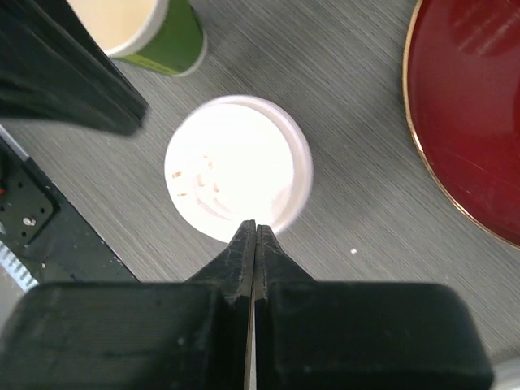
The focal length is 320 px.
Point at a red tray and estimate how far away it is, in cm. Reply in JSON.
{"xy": [461, 68], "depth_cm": 25.4}
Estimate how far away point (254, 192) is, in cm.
18.3
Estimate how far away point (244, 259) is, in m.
0.10
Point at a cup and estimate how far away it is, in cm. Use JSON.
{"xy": [239, 158], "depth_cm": 18.2}
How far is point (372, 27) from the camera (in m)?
0.27
